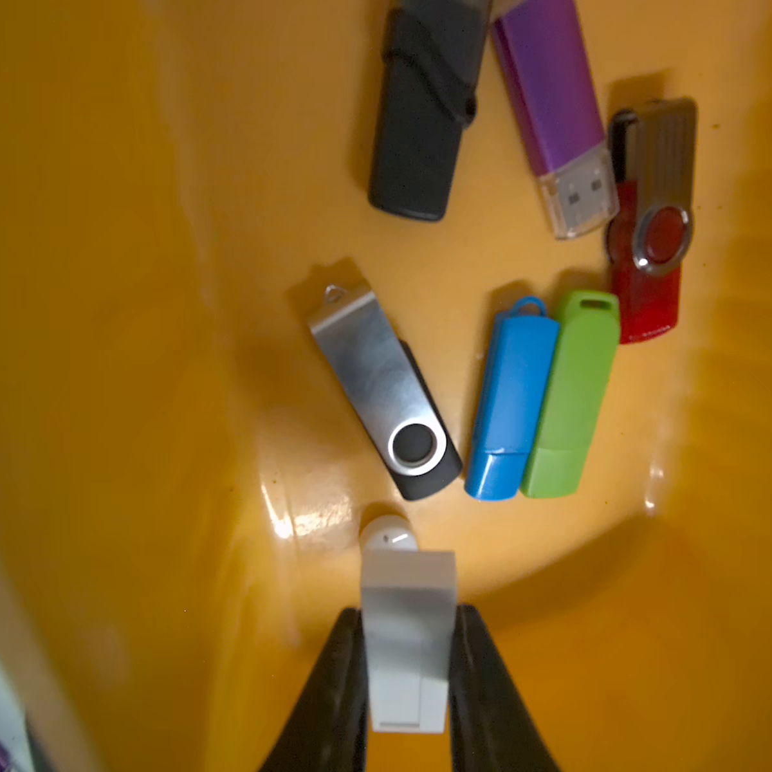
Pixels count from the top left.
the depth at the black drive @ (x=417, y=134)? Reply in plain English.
I'd say 89 millimeters.
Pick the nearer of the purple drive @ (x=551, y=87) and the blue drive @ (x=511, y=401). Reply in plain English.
Closer: the purple drive
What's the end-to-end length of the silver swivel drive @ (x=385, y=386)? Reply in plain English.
around 60 millimeters
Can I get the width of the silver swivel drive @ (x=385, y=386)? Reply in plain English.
It's about 19 millimeters across.
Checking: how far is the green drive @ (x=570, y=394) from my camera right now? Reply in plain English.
It's 122 millimeters away.
